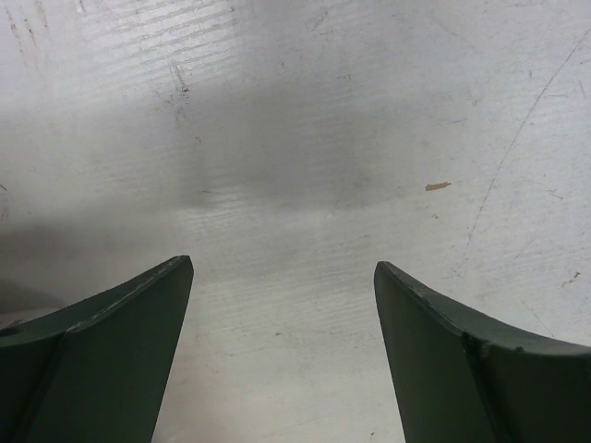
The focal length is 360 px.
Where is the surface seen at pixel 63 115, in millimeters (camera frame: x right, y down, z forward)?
(-95, -45, 148)

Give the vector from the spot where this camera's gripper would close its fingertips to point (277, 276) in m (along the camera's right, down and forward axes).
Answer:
(-0.004, 0.010, 0.049)

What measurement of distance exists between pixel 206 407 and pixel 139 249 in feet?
0.441

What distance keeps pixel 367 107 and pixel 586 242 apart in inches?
5.96

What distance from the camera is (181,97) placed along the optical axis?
14.8 centimetres

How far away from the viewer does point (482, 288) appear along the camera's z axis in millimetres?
212

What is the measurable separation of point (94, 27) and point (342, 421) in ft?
0.924

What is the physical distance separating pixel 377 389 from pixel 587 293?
0.146 m

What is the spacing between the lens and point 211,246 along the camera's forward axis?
7.31 inches

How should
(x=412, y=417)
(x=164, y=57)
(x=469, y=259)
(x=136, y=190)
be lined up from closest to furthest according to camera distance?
(x=412, y=417) → (x=164, y=57) → (x=136, y=190) → (x=469, y=259)

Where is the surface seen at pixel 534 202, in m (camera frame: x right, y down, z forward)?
(0.124, -0.012, 0.185)

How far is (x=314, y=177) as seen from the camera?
170 millimetres

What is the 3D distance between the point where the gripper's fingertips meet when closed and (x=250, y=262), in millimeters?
46

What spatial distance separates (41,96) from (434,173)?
173 mm

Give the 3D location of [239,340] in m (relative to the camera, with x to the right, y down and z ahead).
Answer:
(-0.033, 0.070, 0.220)

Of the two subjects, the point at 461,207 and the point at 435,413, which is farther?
the point at 461,207

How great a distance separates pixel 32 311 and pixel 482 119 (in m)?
0.247

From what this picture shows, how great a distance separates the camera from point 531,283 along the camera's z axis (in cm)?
21.3

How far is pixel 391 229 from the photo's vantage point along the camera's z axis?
18.7 centimetres

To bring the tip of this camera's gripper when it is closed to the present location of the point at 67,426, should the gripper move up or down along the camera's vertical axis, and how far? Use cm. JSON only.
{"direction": "down", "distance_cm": 2.5}

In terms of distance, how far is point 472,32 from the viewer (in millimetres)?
143

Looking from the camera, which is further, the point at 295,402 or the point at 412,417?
the point at 295,402

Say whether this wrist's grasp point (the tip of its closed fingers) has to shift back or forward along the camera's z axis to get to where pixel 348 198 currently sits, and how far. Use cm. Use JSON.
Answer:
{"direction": "forward", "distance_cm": 2.8}

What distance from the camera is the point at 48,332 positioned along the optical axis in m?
0.072

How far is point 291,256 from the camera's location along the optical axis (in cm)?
19.2

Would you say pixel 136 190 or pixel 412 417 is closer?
pixel 412 417

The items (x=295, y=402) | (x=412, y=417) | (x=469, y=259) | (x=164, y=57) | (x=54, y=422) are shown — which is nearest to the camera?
(x=54, y=422)
